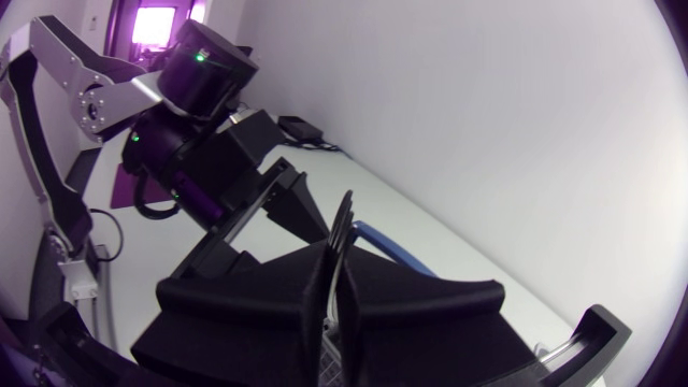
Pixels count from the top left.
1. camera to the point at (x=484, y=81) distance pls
57.7cm
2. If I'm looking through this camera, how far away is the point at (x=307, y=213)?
21.5cm
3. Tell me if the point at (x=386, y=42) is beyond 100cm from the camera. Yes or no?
no
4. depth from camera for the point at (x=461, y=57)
61.3cm
